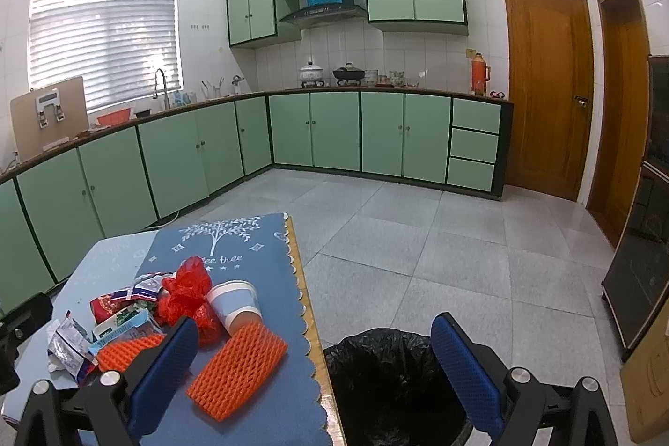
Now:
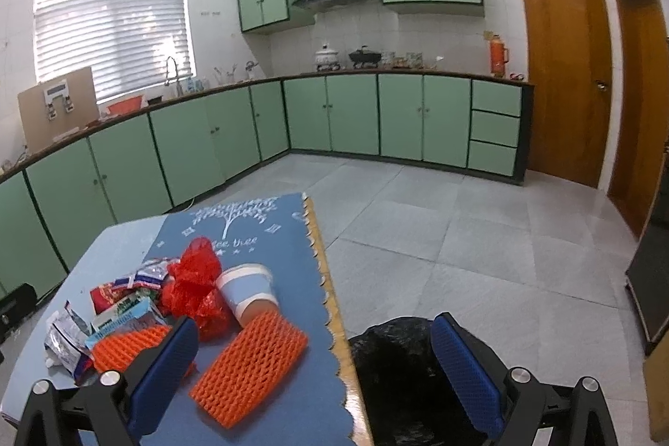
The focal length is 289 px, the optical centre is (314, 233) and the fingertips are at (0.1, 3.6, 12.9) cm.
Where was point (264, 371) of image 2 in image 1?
[250, 373]
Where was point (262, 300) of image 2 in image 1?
[247, 312]
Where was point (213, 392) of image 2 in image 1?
[207, 390]
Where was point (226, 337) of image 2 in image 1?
[217, 344]
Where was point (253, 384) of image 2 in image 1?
[241, 383]
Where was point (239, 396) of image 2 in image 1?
[229, 393]
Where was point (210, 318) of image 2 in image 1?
[203, 329]
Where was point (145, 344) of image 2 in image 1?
[144, 348]
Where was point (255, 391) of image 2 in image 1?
[242, 389]
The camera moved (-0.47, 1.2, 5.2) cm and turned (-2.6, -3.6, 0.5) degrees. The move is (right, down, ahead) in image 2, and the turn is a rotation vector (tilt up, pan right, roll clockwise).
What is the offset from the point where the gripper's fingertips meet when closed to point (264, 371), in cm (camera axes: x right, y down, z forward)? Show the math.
In image 1: (250, 373)
Lens distortion: too large to triangulate
Estimated depth ≈ 25.4 cm
Right of the camera ≈ -4.9 cm
Down from the camera ≈ 13.4 cm
Offset = (right, down, depth) - fingertips = (-4.9, 13.4, 25.4) - (0.1, 3.6, 12.9) = (-5.0, 9.8, 12.5) cm
Would the fingertips close on that exact spot? no
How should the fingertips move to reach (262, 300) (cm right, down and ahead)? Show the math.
In image 1: (247, 312)
Lens distortion: small
With the camera's turn undone = (247, 312) rotated by (2.6, 3.6, -0.5) degrees = (267, 298)
Disparity in x = 267 - 262 = 5 px, too small to triangulate
Estimated depth ≈ 31.2 cm
Right of the camera ≈ -5.9 cm
Down from the camera ≈ 7.5 cm
Offset = (right, down, depth) - fingertips = (-5.9, 7.5, 31.2) - (0.1, 3.6, 12.9) = (-6.0, 3.9, 18.3) cm
Would the fingertips close on that exact spot? no
